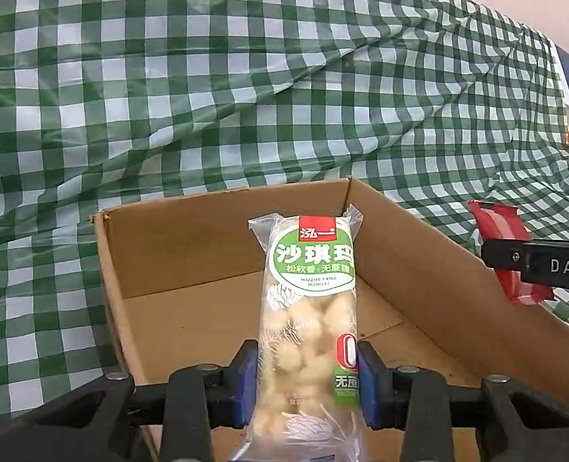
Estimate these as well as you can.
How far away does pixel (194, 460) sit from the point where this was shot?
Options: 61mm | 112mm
61mm

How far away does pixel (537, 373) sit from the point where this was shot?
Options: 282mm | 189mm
282mm

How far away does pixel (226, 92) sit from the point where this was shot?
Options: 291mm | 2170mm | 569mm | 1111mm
569mm

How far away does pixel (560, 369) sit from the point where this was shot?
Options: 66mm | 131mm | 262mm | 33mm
262mm

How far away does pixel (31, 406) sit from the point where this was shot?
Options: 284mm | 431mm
284mm

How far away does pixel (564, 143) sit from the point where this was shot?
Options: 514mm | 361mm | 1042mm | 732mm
1042mm

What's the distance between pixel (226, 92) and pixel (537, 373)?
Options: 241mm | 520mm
520mm

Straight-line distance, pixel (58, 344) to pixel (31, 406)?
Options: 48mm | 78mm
78mm

